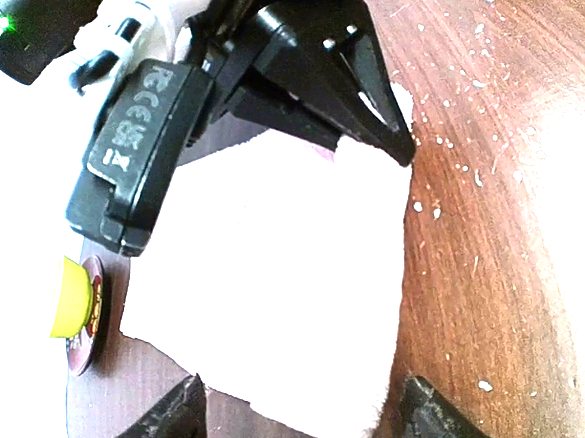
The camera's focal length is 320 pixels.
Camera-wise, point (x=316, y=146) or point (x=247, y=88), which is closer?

Point (x=247, y=88)

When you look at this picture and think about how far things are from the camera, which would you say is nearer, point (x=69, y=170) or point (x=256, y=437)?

Point (x=256, y=437)

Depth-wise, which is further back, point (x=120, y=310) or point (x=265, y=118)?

Point (x=120, y=310)

